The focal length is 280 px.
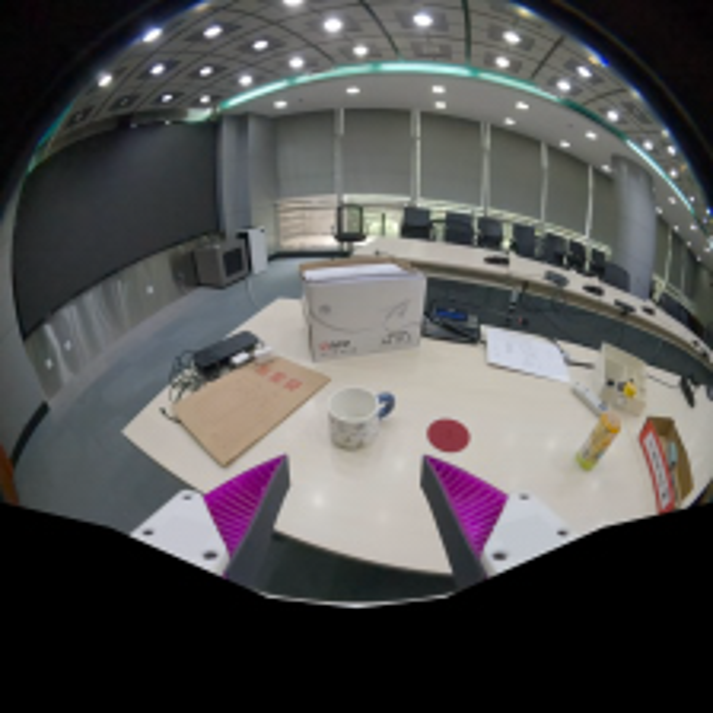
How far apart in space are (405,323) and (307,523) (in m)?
0.567

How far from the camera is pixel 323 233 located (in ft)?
16.605

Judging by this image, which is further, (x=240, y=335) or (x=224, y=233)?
(x=224, y=233)

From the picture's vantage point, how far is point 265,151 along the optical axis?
12.449ft

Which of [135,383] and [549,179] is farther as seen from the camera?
[549,179]

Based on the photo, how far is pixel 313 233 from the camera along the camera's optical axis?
16.658 ft

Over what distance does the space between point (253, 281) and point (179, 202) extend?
1.739 meters

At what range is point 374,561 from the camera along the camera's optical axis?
1.049 feet

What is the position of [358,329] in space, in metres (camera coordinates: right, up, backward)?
(0.003, 0.069, -0.730)

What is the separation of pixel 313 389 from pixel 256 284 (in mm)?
3566

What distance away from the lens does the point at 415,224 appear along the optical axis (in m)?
4.366

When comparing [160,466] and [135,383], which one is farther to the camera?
[135,383]

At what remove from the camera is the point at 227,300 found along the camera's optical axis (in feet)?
10.693

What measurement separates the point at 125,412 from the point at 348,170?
16.573ft

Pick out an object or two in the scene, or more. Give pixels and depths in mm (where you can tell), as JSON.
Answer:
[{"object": "pale tabletop", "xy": [383, 479], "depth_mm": 451}, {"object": "handle", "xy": [386, 402]}]

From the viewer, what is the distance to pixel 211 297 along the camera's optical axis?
342.1 centimetres

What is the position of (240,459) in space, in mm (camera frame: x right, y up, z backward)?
(-224, -200, -475)

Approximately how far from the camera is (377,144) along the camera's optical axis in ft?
13.129
